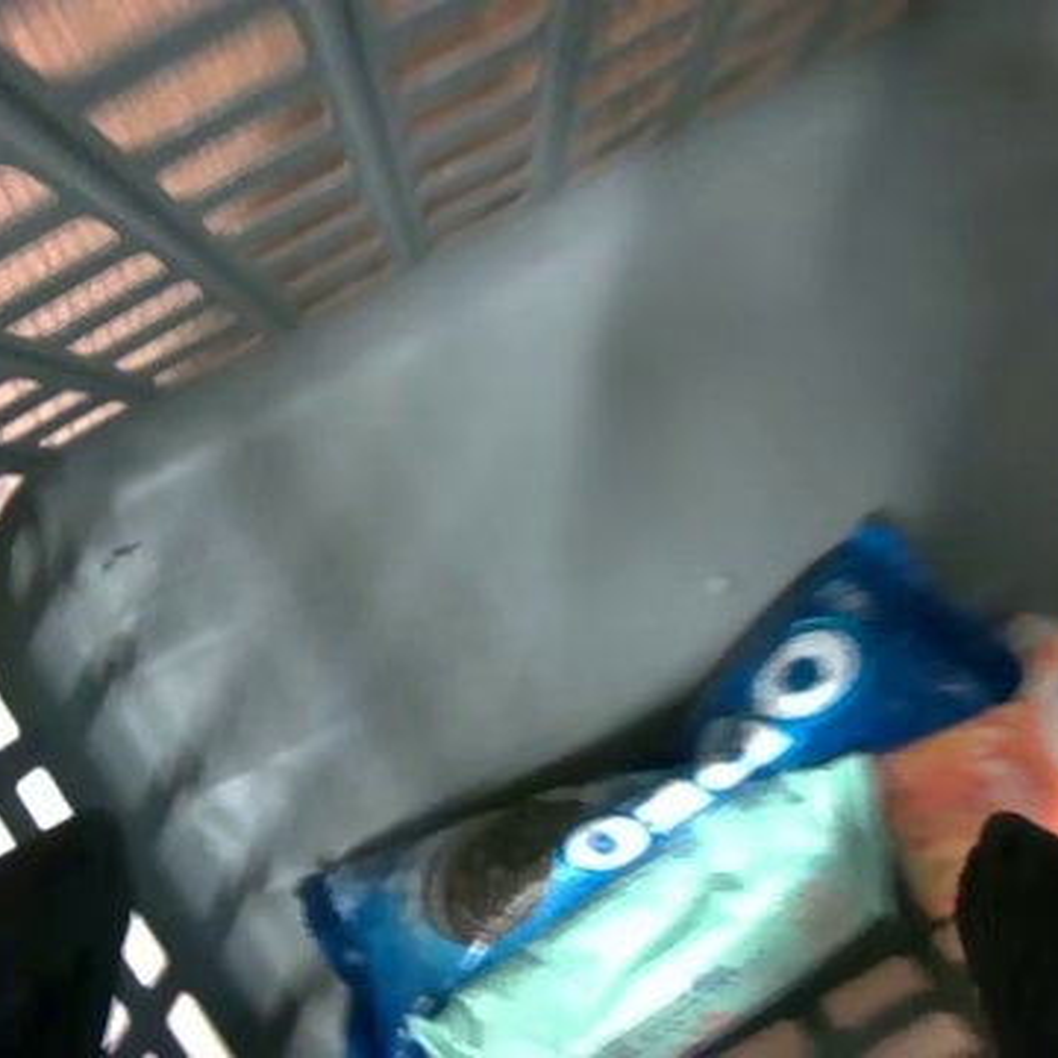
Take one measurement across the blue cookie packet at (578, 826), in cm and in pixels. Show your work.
Real span ≈ 18.6 cm
Opposite edges: (339, 971), (951, 603)
Span in pixels = √((951 − 339)² + (971 − 603)²) = 714 px
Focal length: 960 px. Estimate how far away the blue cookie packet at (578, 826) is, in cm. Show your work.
Depth = focal length × real span / span in pixels = 960 × 18.6 / 714 = 25.0 cm
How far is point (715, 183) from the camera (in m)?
0.26
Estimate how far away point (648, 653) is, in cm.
27.0
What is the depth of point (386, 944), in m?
0.24
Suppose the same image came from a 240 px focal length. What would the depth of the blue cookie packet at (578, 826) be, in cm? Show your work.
Depth = focal length × real span / span in pixels = 240 × 18.6 / 714 = 6.3 cm
